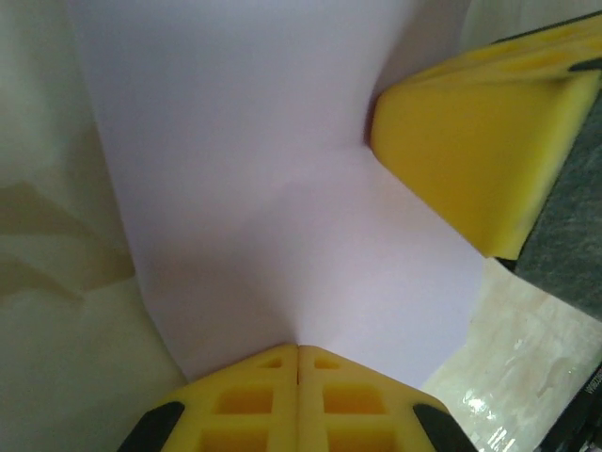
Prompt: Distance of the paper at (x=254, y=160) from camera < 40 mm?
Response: no

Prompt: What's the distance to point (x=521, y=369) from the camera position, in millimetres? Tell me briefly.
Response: Point (x=521, y=369) sits 210 mm from the camera.

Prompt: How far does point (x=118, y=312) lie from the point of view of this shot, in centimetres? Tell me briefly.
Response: Point (x=118, y=312) appears at a camera distance of 6.4 cm.

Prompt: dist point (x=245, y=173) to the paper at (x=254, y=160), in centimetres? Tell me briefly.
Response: The direct distance between point (x=245, y=173) and the paper at (x=254, y=160) works out to 0.3 cm.

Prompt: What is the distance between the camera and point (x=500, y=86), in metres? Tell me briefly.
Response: Measured from the camera, point (x=500, y=86) is 0.059 m away.

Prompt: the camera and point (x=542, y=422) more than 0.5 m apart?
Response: no

